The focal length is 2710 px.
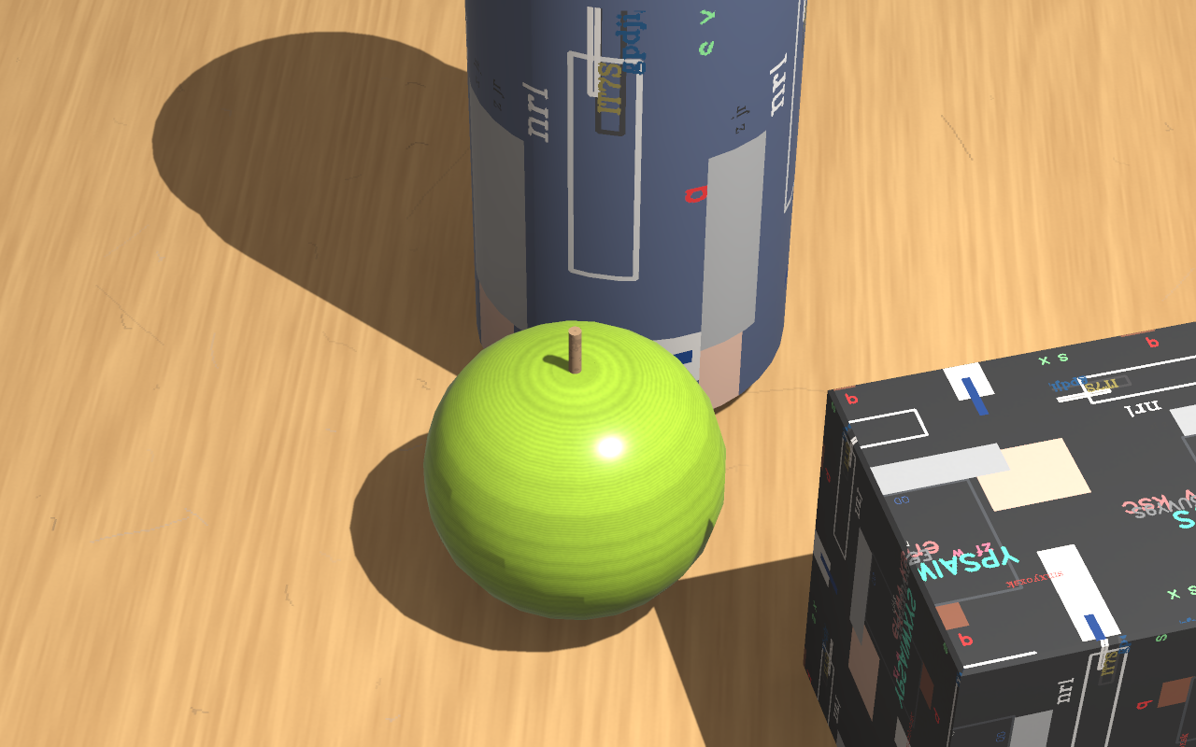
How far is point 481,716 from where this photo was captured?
0.528m

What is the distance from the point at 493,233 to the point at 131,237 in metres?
0.110

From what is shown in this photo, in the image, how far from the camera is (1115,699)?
17.81 inches

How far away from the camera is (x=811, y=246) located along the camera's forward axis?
0.627m

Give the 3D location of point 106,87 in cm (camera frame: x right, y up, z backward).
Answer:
(-12.1, 7.1, -66.8)

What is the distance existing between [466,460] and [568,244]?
0.180ft

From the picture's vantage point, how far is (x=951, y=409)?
18.86 inches

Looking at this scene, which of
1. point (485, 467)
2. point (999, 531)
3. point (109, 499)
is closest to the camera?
point (999, 531)

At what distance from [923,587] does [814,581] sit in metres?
0.068

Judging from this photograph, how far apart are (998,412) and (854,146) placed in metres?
0.186

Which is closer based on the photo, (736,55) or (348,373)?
(736,55)

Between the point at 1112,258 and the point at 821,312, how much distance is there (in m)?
0.071

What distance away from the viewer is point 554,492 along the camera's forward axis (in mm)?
508

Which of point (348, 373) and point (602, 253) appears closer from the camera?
point (602, 253)

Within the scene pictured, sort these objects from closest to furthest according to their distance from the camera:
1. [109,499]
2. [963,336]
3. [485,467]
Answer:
[485,467] → [109,499] → [963,336]

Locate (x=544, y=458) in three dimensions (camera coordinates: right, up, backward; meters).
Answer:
(-0.010, -0.016, -0.509)

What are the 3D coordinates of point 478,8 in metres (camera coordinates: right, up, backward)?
(-0.023, 0.071, -0.524)

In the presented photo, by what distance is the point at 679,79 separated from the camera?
0.513 metres

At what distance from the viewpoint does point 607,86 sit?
514 millimetres

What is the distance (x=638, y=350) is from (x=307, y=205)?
0.139 metres

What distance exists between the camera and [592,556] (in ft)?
1.681

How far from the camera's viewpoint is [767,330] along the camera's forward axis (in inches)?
22.84

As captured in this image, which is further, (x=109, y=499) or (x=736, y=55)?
(x=109, y=499)
